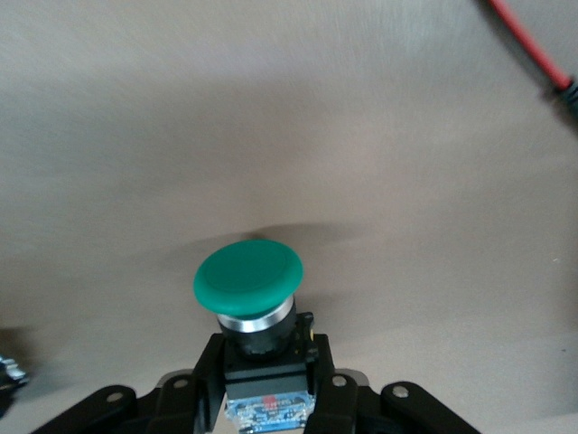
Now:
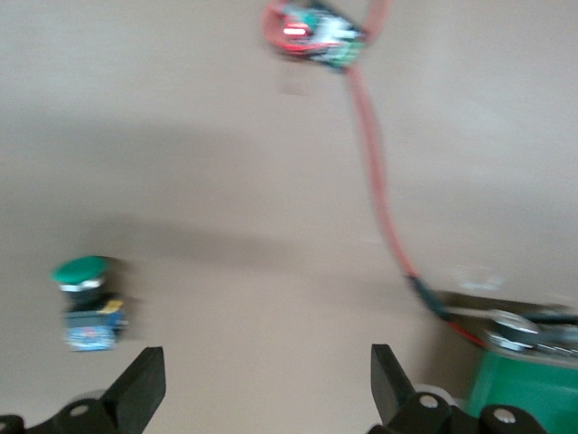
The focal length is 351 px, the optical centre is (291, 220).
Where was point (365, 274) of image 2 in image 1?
[447, 121]
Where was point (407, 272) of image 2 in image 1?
[553, 79]
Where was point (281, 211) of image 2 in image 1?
[188, 28]
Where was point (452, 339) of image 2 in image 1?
out of view
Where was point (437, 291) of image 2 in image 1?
out of view
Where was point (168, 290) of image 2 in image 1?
[54, 296]
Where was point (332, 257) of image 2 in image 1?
[358, 105]
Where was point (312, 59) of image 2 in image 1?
out of view
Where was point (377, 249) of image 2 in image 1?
[462, 43]
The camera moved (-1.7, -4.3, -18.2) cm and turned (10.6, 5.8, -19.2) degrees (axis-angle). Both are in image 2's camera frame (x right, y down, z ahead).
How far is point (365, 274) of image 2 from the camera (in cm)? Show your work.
Same point in image 1: (447, 121)
Lens distortion: small
With the camera's turn undone = (447, 121) rotated by (-10.6, -5.8, 19.2) degrees = (416, 237)
Parallax in x = 416 - 365 = 51 px
Pixels from centre = 416 - 291 = 125 px
Depth = (focal length · move right - pixels from centre · move ahead) / parallax = (351 · (-1.7) - 125 · (-18.2)) / 51 = (-596.7 - (-2275)) / 51 = 1678.3 / 51 = 32.9 cm
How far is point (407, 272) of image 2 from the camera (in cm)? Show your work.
Same point in image 1: (553, 79)
Lens distortion: small
With the camera's turn undone = (553, 79) rotated by (-10.6, -5.8, 19.2) degrees = (513, 233)
Parallax in x = 513 - 407 = 106 px
Pixels from centre = 513 - 291 = 222 px
Depth = (focal length · move right - pixels from centre · move ahead) / parallax = (351 · (-1.7) - 222 · (-18.2)) / 106 = (-596.7 - (-4040.4)) / 106 = 3443.7 / 106 = 32.5 cm
